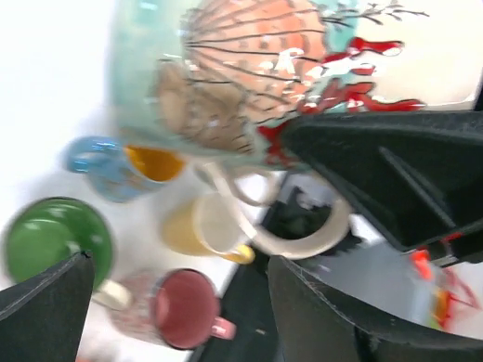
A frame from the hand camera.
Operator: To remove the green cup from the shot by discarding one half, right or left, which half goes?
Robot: Left.
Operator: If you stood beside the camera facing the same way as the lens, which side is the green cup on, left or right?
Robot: Left.
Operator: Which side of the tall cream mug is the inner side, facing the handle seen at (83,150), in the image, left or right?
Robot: Left.
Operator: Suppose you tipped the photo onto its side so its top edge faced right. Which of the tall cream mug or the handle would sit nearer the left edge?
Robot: The tall cream mug.
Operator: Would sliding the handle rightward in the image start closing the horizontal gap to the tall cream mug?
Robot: Yes.
